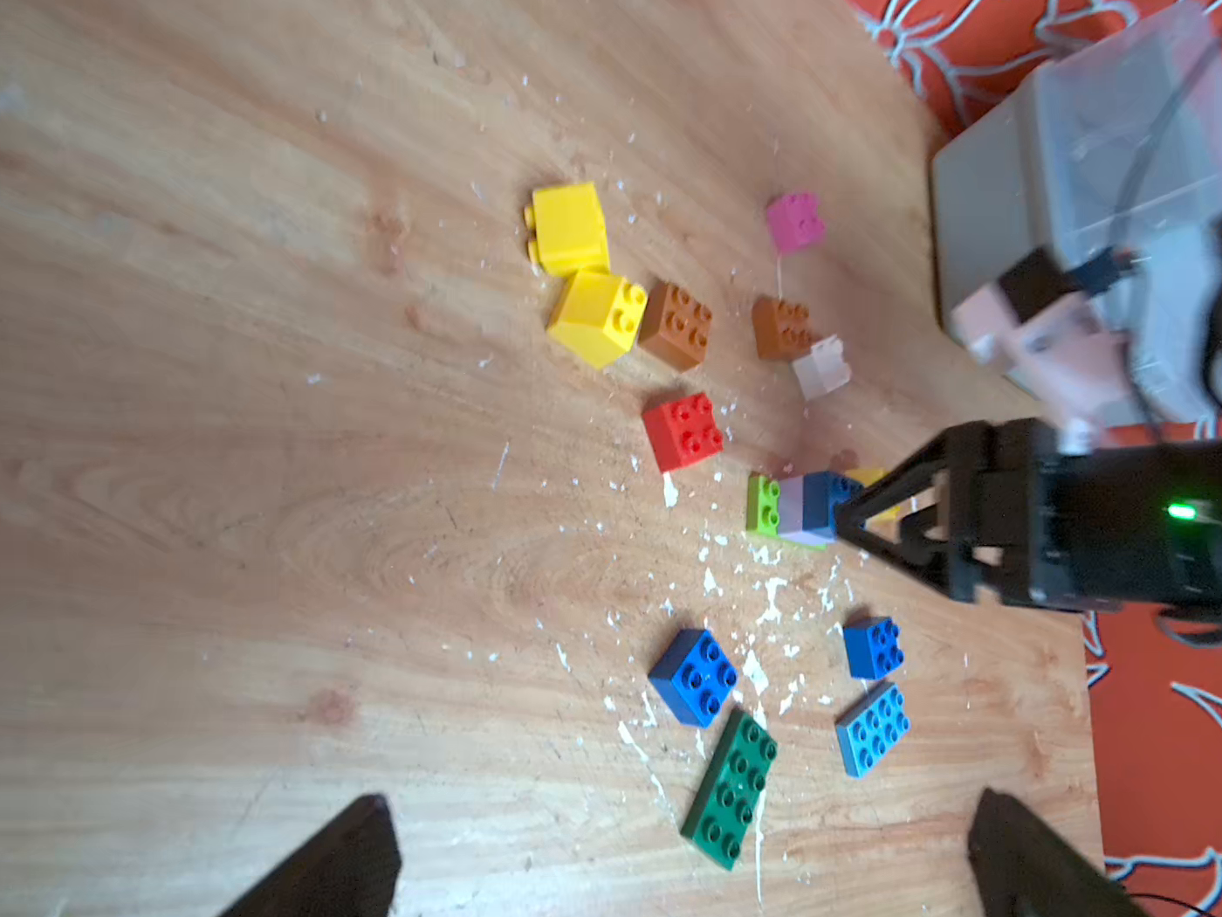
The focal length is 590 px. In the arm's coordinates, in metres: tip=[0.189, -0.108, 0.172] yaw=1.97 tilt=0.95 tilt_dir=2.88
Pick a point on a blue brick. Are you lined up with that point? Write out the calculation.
Blue brick: at (696, 674)
Spot straight below the gripper: (392, 720)
Error right in the image ≈ 0.132 m
Error up in the image ≈ 0.011 m
Image right, in the arm's axes = (cos(yaw), sin(yaw)) = (cos(1.97), sin(1.97)) = (-0.389, 0.921)
Image up, in the arm's axes = (-sin(yaw), cos(yaw)) = (-0.921, -0.389)
Move = error right × image right + error up × image up = 0.132 × (-0.389, 0.921) + 0.011 × (-0.921, -0.389) = (-0.061, 0.117) m
New position = tip + move = (0.189, -0.108) + (-0.061, 0.117) = (0.128, 0.009) m
Distance to move = √((-0.061)² + 0.117²) = 0.132 m
Lined up (within 0.02 m)? 0.132 ≥ 0.02, so no
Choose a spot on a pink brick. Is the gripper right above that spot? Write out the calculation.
Pink brick: at (794, 224)
Spot straight below the gripper: (392, 720)
Error right in the image ≈ 0.220 m
Error up in the image ≈ 0.280 m
Image right, in the arm's axes = (cos(yaw), sin(yaw)) = (cos(1.97), sin(1.97)) = (-0.389, 0.921)
Image up, in the arm's axes = (-sin(yaw), cos(yaw)) = (-0.921, -0.389)
Move = error right × image right + error up × image up = 0.220 × (-0.389, 0.921) + 0.280 × (-0.921, -0.389) = (-0.343, 0.094) m
New position = tip + move = (0.189, -0.108) + (-0.343, 0.094) = (-0.154, -0.014) m
Distance to move = √((-0.343)² + 0.094²) = 0.356 m
Lined up (within 0.02 m)? 0.356 ≥ 0.02, so no
